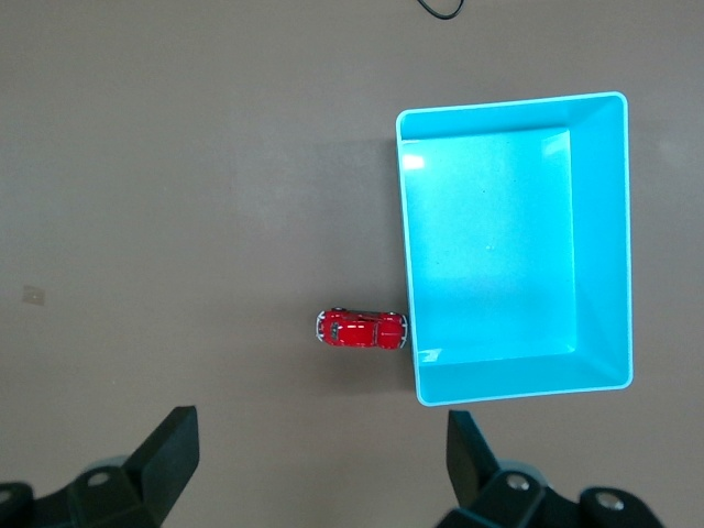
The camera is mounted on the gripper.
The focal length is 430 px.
how far forward must the claw go to be level with the toy at x=341, y=327
(Unit: inches) No need to be exact. Tell me briefly. Answer: Estimated 14 inches.
